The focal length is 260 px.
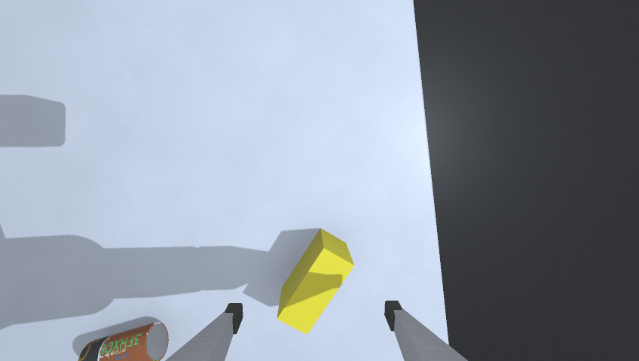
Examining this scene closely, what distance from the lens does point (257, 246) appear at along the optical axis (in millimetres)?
251

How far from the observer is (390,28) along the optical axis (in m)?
0.224

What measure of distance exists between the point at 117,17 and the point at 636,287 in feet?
6.498

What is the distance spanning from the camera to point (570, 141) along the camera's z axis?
1.066 metres

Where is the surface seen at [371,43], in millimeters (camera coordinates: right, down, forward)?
(44, -117, 226)

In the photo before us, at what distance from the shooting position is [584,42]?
1002 mm

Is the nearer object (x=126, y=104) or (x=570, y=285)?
(x=126, y=104)

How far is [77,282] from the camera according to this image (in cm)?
24.8

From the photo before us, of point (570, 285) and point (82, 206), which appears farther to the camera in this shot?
point (570, 285)

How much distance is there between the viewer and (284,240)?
0.252 metres

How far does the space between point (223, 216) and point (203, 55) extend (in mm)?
140

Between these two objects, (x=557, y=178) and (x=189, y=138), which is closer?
(x=189, y=138)

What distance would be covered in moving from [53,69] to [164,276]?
0.198 meters

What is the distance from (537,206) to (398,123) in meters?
1.219

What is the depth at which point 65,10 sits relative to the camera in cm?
20.9

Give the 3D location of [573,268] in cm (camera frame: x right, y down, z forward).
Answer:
(112.2, 39.1, 116.8)

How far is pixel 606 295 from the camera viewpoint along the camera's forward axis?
1.200 m
